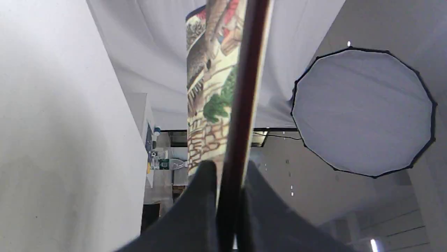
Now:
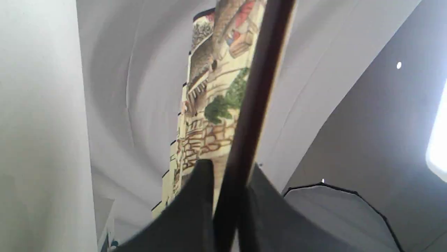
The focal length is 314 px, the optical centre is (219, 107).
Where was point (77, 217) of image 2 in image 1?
[117, 126]
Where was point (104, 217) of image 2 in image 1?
[141, 111]
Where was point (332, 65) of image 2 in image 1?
out of view
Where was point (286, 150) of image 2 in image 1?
[315, 19]
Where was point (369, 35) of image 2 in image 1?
out of view
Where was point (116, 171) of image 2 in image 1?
[142, 67]
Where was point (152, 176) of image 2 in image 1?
[177, 67]
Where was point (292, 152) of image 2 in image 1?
[321, 20]
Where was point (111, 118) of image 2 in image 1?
[122, 12]
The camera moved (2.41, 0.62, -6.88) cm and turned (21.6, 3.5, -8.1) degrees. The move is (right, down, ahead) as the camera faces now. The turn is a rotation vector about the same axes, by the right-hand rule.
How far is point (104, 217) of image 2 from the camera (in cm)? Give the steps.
In image 1: (141, 111)
Lens distortion: small
With the camera's turn undone = (141, 111) rotated by (-21.6, -3.5, 8.1) degrees = (105, 223)
Shift in y = 223 - 217 = 6 px, too small to triangulate
Depth by eye ≈ 157.8 cm
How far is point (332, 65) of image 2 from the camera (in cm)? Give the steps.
In image 1: out of view, so can't triangulate
Depth by eye ≈ 136.4 cm
